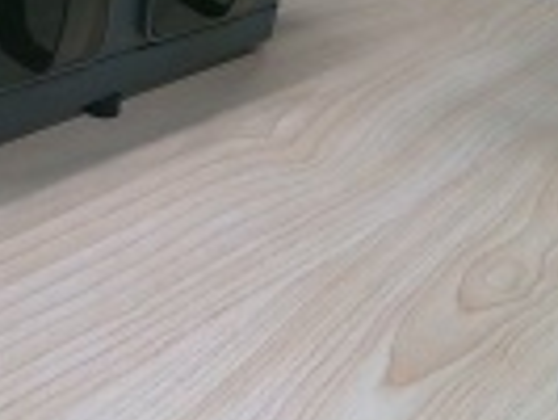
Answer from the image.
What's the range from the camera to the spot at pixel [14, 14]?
37.5 cm.
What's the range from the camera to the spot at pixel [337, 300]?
37.6 cm.
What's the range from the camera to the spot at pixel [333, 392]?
32.9 cm.
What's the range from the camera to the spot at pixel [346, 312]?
37.0 cm.
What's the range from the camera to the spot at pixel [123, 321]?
33.5 cm.
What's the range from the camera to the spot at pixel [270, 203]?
42.8 cm.
